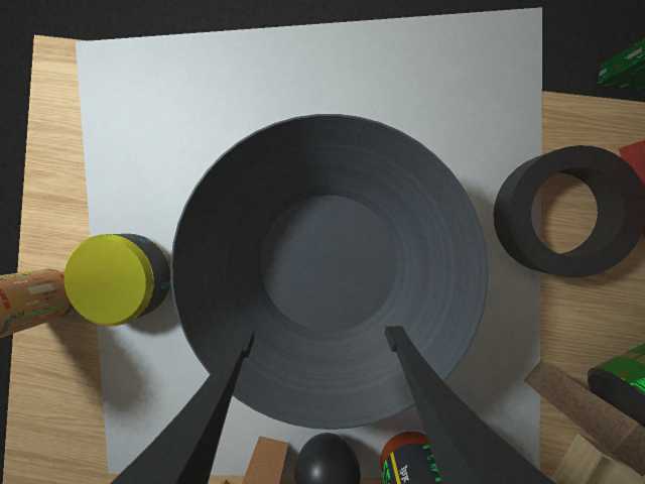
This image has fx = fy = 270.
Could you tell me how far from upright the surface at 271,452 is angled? 0 deg
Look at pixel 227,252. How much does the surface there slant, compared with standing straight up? 36 deg
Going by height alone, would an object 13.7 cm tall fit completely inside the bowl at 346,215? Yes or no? no
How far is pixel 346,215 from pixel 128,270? 20.3 cm
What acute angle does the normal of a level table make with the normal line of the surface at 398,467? 90 deg
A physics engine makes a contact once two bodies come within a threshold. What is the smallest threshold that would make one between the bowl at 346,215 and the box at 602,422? 10.7 cm
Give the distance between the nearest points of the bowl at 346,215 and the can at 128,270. 6.0 cm
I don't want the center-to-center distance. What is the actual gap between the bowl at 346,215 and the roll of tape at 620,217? 6.8 cm
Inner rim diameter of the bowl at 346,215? 22.5 cm
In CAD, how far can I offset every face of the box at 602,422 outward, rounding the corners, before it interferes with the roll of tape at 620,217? 8.5 cm
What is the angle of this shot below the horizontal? 86 deg
